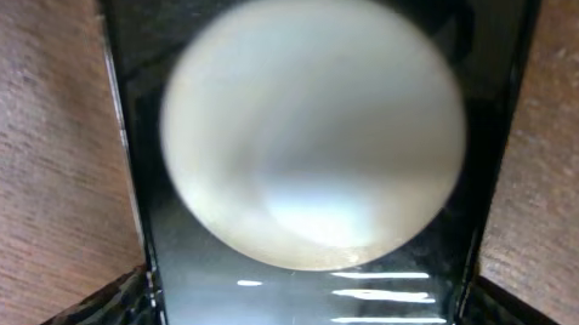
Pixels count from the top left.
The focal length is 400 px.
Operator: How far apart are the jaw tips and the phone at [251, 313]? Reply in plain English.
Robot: Approximately 1.5 centimeters.
